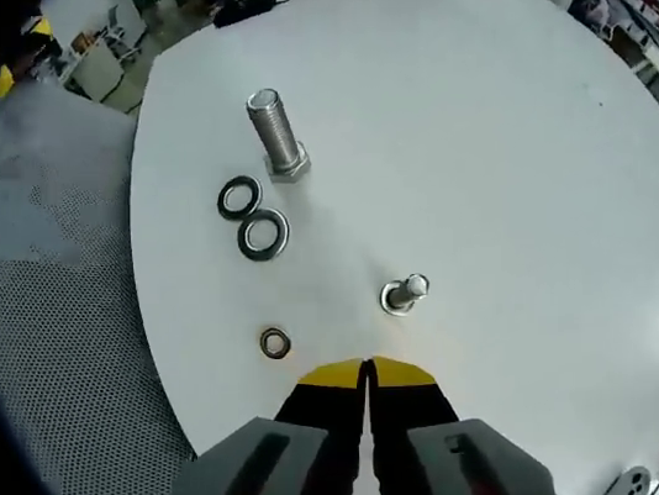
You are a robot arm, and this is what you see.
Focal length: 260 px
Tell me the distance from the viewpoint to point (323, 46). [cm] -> Approx. 23.0 centimetres.
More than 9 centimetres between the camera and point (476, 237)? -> Yes.
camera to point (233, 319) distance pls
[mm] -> Approx. 156 millimetres.
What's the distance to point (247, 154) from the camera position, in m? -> Approx. 0.192 metres.
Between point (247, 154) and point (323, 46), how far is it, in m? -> Approx. 0.167 metres.
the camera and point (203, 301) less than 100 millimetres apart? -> No.
